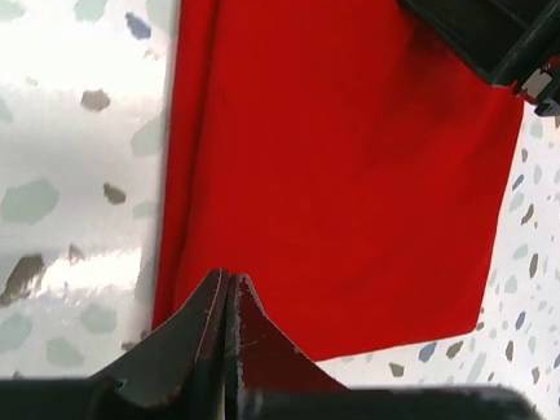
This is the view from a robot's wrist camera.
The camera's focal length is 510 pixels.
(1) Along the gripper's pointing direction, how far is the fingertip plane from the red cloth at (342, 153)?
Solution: Around 9.7 cm to go.
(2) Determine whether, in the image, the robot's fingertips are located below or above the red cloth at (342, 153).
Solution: The robot's fingertips appear below the red cloth at (342, 153) in the image.
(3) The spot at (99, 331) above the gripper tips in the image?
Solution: No.
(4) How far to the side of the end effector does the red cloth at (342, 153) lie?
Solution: For the red cloth at (342, 153): 5.0 cm to the right.
